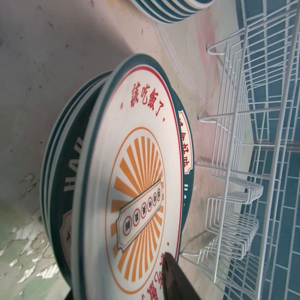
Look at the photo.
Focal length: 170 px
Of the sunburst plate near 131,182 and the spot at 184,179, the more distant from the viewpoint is the spot at 184,179.
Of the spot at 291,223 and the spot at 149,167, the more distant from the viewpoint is the spot at 291,223.
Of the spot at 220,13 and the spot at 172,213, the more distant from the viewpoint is the spot at 220,13.
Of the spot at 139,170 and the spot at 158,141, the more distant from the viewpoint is the spot at 158,141.
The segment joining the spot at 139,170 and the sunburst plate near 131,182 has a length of 0.6 in.
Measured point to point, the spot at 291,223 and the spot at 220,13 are 29.4 in apart.
